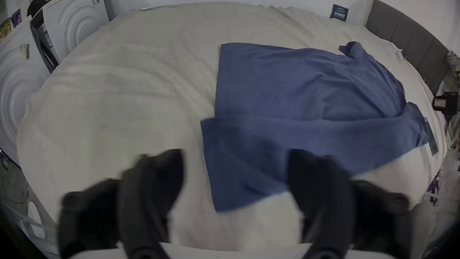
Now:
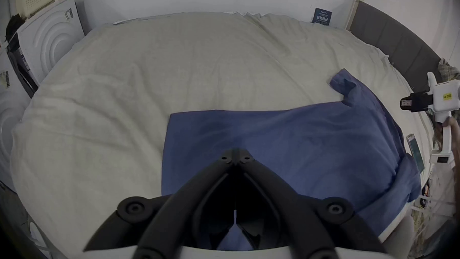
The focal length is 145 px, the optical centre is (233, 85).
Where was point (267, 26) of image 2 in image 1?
[291, 16]
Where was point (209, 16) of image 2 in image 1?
[236, 6]
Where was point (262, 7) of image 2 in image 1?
[284, 1]
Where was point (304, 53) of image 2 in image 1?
[325, 38]
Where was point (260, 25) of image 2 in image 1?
[283, 15]
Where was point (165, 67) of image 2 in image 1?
[203, 38]
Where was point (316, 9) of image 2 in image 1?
[334, 5]
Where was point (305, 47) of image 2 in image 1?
[326, 34]
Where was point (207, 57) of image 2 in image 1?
[241, 33]
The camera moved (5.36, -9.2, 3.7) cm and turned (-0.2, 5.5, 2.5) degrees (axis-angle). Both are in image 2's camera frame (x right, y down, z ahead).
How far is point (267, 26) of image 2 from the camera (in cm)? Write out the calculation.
Match in image 1: (291, 16)
Lens distortion: too large to triangulate
Estimated depth ≈ 66.4 cm
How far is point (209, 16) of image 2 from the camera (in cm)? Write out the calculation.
Match in image 1: (236, 6)
Lens distortion: too large to triangulate
Estimated depth ≈ 72.3 cm
